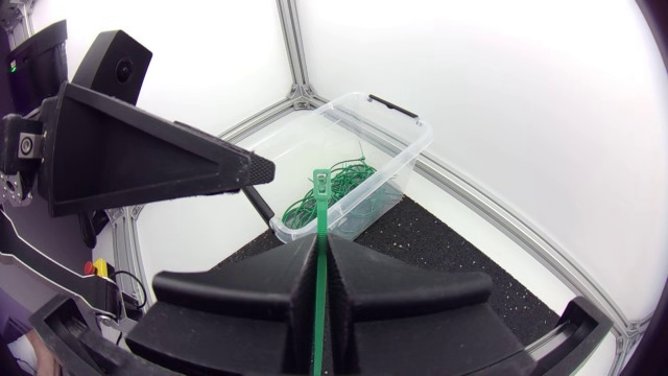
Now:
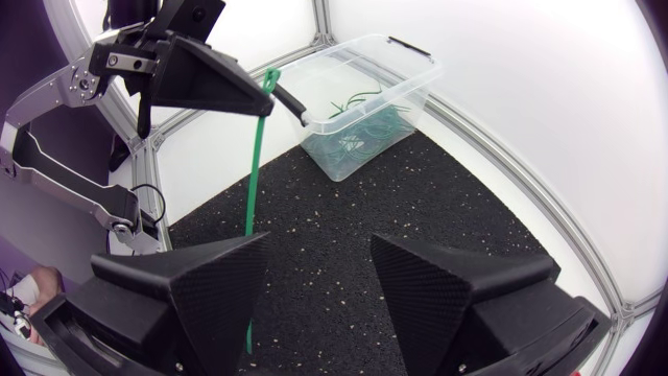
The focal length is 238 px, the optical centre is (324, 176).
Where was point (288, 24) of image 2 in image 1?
[263, 77]
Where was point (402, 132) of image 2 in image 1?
[389, 202]
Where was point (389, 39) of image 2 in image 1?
[370, 97]
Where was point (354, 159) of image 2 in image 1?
hidden
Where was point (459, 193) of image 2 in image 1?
[453, 266]
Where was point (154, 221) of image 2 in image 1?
[138, 306]
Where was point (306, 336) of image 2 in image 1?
out of view
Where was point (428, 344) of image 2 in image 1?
on the gripper
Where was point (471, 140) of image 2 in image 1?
[464, 199]
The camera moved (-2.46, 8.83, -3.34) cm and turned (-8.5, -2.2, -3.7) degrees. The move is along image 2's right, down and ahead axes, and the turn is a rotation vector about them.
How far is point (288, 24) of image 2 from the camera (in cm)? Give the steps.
Same point in image 1: (263, 77)
Lens distortion: too large to triangulate
Estimated depth ≈ 67.2 cm
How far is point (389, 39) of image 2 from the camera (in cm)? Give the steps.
Same point in image 1: (370, 97)
Lens distortion: too large to triangulate
Estimated depth ≈ 42.9 cm
